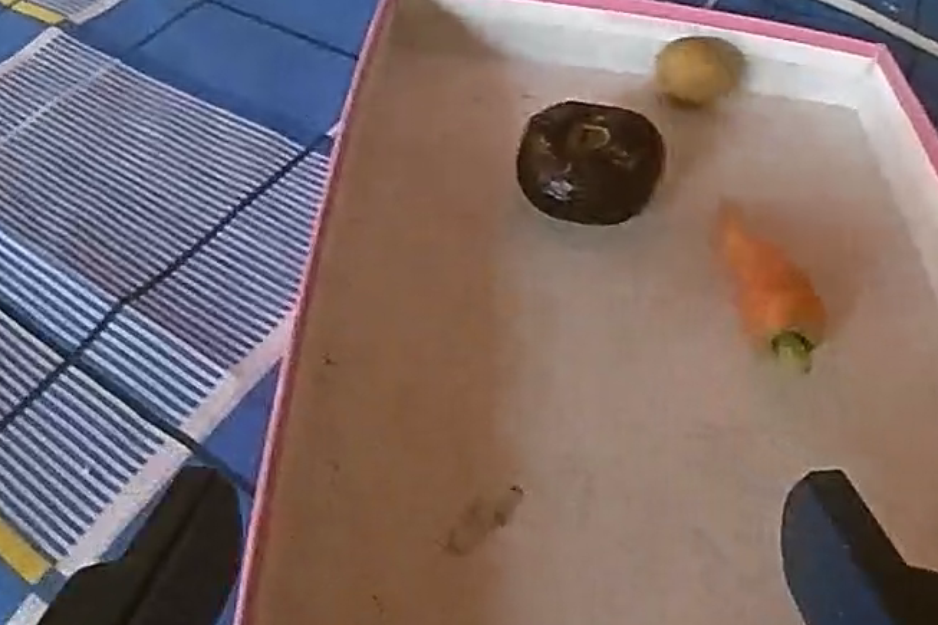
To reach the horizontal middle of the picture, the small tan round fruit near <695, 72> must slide left.
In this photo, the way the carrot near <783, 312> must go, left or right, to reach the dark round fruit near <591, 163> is left.
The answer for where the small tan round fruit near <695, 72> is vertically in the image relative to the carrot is up.
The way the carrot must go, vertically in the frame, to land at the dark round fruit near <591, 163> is up.
